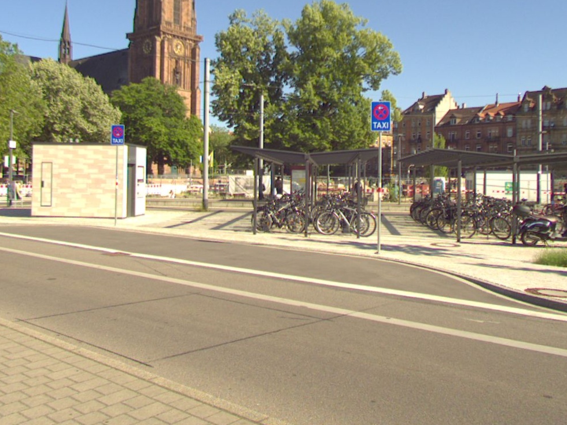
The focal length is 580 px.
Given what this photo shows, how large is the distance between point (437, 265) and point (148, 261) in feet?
18.0

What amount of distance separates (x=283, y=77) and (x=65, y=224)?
159ft

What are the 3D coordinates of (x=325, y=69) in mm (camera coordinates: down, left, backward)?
(-14708, -4443, -60134)

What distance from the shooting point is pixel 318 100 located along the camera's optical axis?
192 feet

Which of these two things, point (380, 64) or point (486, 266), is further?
point (380, 64)

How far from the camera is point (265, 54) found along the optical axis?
220 feet

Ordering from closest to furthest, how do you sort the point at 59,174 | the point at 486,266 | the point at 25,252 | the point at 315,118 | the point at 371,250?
the point at 486,266 → the point at 25,252 → the point at 371,250 → the point at 59,174 → the point at 315,118

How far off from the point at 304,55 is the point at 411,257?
4971cm

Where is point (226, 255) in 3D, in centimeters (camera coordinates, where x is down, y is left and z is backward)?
(88, 120, -1214)

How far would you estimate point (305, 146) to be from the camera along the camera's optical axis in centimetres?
6381

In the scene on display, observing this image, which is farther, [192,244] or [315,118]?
[315,118]

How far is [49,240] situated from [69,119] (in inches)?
2457

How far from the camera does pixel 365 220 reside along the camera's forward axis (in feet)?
56.7

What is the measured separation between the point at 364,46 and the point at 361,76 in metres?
5.13

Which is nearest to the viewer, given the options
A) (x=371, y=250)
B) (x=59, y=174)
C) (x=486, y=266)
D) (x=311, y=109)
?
(x=486, y=266)

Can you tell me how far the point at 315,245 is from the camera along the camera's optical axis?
14.4 meters

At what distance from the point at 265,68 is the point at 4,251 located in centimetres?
5948

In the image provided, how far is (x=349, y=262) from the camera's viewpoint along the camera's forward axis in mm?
11218

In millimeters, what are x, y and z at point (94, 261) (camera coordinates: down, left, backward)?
(913, 3632, -11065)

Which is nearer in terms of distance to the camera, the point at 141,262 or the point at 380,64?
the point at 141,262

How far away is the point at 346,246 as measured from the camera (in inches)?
572

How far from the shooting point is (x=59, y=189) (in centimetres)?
2208

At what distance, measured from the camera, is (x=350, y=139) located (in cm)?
5774
